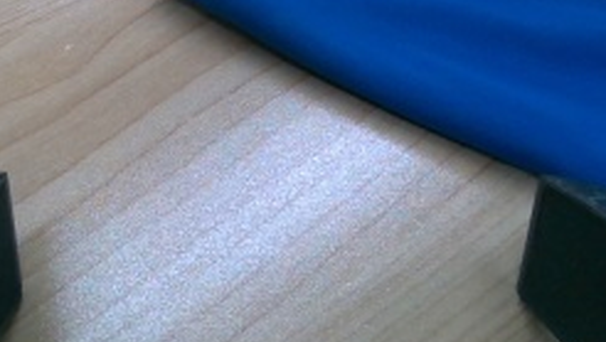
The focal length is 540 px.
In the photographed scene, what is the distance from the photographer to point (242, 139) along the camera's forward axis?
111mm

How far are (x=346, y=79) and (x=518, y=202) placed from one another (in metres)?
0.042

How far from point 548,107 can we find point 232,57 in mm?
69

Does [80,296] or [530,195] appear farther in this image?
[530,195]

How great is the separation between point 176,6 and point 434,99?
6.3 centimetres

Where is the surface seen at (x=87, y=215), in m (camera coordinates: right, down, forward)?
(-0.042, 0.009, 0.099)

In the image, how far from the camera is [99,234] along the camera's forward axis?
0.098 meters

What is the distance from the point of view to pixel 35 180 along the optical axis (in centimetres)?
10.0

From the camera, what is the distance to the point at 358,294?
100 millimetres

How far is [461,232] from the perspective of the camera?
0.109 m

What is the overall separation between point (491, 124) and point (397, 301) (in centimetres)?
4.4

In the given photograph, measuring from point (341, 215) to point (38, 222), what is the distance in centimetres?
5.9

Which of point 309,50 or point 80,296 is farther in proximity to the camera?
point 309,50

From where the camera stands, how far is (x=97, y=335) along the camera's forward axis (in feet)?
0.296

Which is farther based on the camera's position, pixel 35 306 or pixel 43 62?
pixel 43 62

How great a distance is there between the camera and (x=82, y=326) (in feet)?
0.296

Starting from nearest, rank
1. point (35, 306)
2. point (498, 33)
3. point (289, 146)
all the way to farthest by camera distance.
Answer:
point (35, 306) → point (289, 146) → point (498, 33)

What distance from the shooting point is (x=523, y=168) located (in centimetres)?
11.7

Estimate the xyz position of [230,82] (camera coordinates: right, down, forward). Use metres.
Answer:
(-0.016, -0.020, 0.116)

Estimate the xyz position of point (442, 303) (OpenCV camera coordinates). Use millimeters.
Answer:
(25, 24, 102)

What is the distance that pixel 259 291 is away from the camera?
0.098 metres

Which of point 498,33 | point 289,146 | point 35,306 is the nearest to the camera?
point 35,306

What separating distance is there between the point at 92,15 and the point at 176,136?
39 mm
